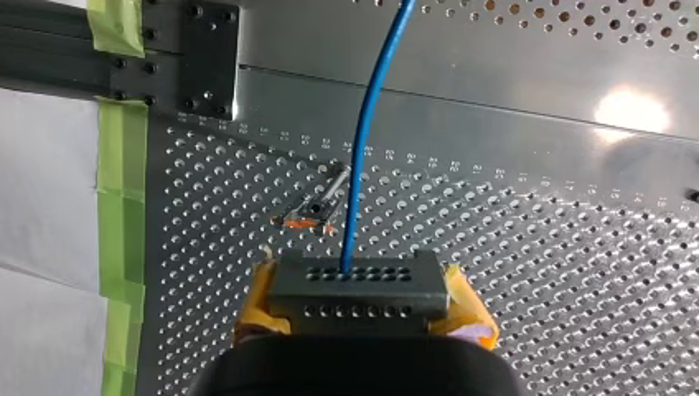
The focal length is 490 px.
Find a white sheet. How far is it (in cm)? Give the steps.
Location: (50, 127)
Opposite edges: (49, 96), (49, 278)
Span in pixels = 278 - 96 = 182 px
Actual span ~ 19.7 cm
Depth = focal length * actual span / span in pixels = 490 * 19.7 / 182 = 53.0 cm
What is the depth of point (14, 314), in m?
0.57
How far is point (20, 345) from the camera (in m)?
0.59
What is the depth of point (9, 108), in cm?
49.6
